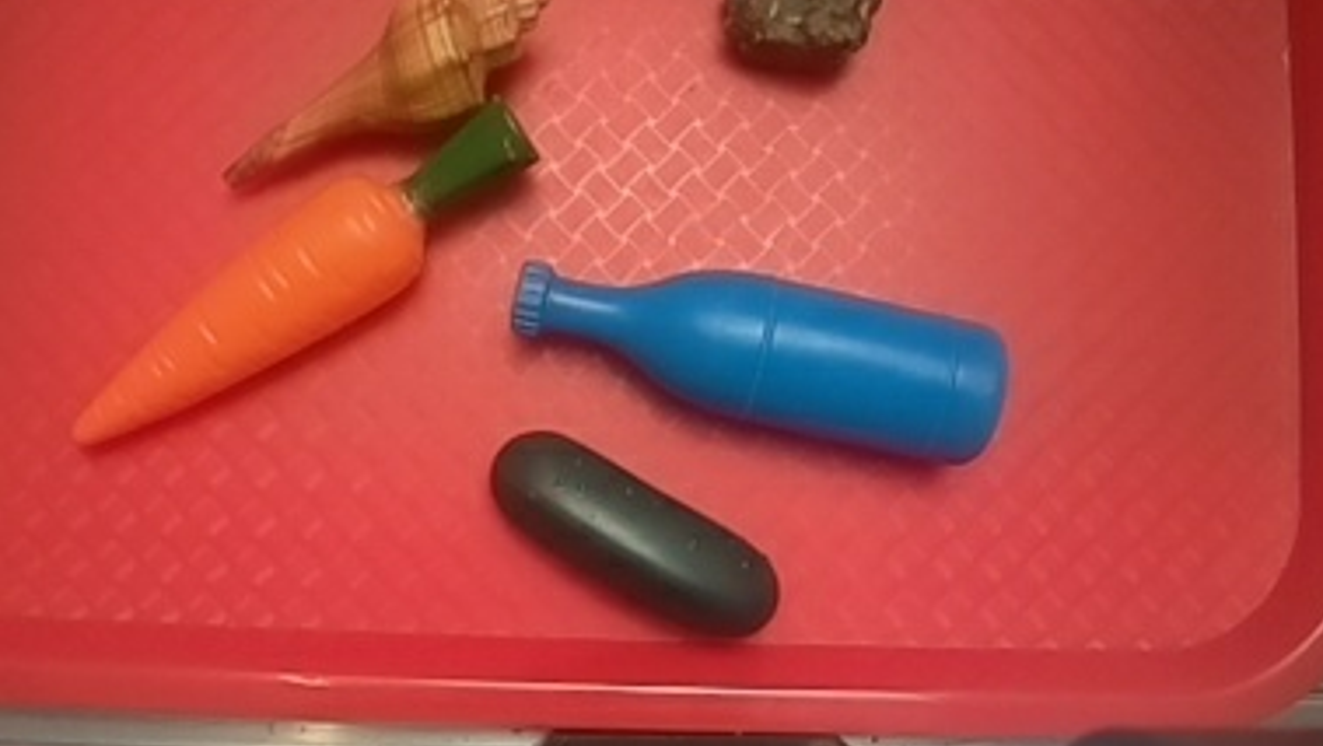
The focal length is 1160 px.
[request] how wide the blue bottle toy is? A rough figure will do.
[reply] 3 cm
[request] I'd like the distance from the camera to the blue bottle toy. A rough figure will do.
[reply] 25 cm
[request] Estimate the actual length of the blue bottle toy. A rough figure will do.
[reply] 11 cm
